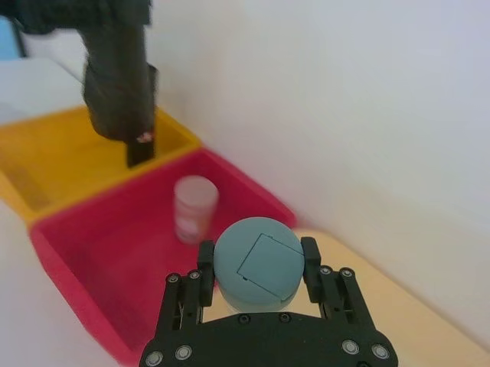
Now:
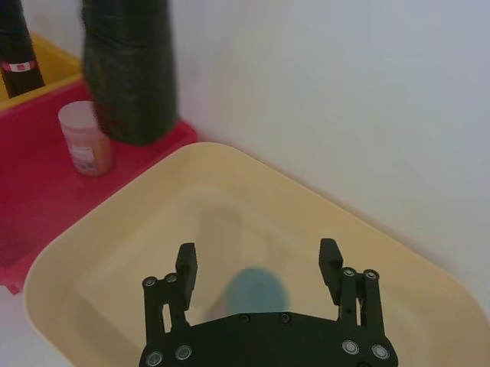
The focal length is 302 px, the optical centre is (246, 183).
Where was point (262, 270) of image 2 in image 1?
out of view
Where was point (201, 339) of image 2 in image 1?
on the gripper
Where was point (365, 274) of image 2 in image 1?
on the gripper
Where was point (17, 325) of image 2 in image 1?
out of view
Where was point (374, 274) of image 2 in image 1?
on the gripper
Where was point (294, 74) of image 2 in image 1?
[416, 185]
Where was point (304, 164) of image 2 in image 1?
[408, 268]
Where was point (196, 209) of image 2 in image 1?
hidden
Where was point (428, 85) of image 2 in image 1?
out of view
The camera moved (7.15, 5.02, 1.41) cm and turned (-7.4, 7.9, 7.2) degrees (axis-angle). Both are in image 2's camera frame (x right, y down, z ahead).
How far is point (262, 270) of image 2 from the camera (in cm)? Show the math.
Same point in image 1: out of view, so can't triangulate
Depth ≈ 34.3 cm
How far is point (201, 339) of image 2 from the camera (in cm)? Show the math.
Same point in image 1: it moves with the camera, so can't triangulate
Depth ≈ 10.4 cm
